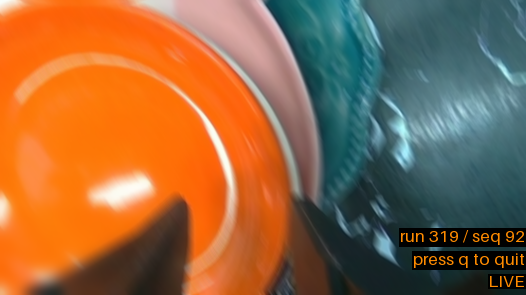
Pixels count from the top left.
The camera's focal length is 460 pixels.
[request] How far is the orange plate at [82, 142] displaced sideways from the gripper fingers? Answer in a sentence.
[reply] Measured left/right from the fingertips, the orange plate at [82, 142] sits 65 mm to the left.
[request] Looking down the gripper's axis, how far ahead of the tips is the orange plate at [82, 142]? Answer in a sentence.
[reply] Along the tool axis, the orange plate at [82, 142] sits beyond the tool tip by 42 mm.
